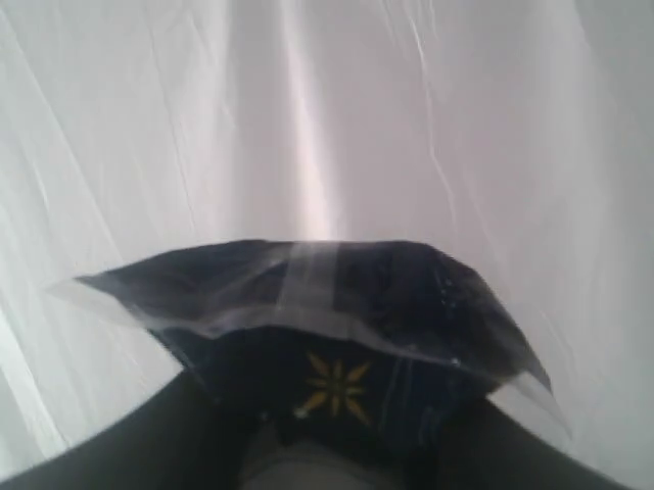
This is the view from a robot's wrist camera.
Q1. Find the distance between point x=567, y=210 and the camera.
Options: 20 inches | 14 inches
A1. 20 inches

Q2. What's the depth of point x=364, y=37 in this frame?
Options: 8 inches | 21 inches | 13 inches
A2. 21 inches

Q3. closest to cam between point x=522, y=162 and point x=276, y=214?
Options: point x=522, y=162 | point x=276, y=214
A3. point x=522, y=162

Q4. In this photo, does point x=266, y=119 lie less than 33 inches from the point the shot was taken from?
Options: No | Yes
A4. Yes

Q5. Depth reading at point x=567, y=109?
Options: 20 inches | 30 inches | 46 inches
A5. 20 inches

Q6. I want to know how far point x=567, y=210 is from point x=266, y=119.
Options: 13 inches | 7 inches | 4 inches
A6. 13 inches

